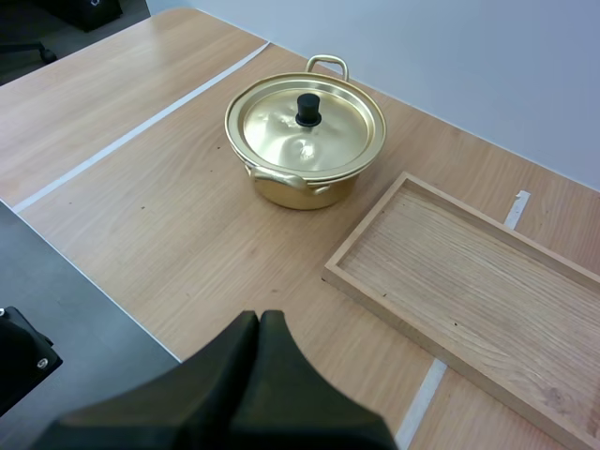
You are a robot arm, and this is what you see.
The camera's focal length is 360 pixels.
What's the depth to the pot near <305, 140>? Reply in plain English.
Measured from the camera, the pot near <305, 140> is 0.367 m away.

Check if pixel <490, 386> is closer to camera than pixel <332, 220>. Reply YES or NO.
YES

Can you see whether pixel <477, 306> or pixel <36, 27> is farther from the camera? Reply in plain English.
Seen from the camera, of pixel <477, 306> and pixel <36, 27> the further one is pixel <36, 27>.

